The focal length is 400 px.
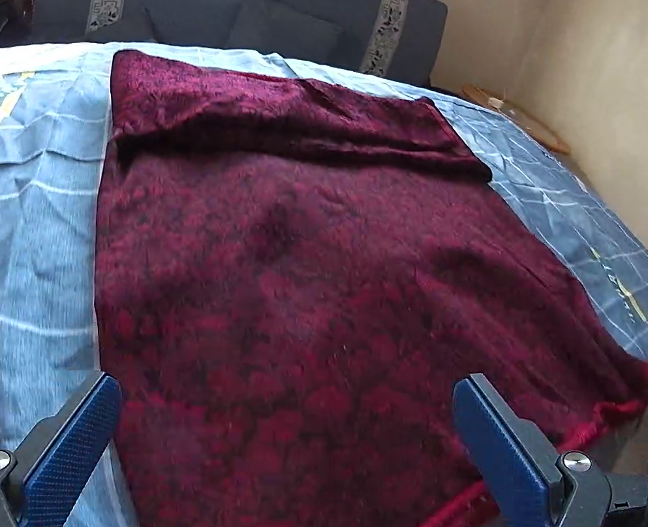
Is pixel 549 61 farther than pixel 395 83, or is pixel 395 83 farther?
pixel 549 61

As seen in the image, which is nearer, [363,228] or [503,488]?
[503,488]

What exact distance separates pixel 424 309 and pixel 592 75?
2.05 m

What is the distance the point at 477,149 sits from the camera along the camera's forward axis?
62.0cm

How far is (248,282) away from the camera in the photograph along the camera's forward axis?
0.768ft

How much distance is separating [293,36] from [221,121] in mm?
1115

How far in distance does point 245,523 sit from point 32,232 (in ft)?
0.71

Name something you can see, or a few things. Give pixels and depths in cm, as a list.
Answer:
- dark red patterned garment [298,274]: 25.2 cm

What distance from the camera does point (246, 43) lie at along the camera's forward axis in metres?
1.20

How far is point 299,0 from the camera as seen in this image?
1.23 m

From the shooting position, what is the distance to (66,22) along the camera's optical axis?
3.239 feet

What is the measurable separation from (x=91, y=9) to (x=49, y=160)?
121.1 cm

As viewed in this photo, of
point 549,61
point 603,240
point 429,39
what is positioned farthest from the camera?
point 549,61

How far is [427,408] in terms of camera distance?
0.694 ft

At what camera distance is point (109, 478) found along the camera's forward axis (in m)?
0.14

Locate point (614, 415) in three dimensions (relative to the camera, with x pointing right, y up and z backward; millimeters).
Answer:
(246, -125, -253)

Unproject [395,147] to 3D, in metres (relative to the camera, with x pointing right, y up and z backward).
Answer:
(0.084, 0.134, -0.449)

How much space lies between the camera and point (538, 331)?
0.974ft
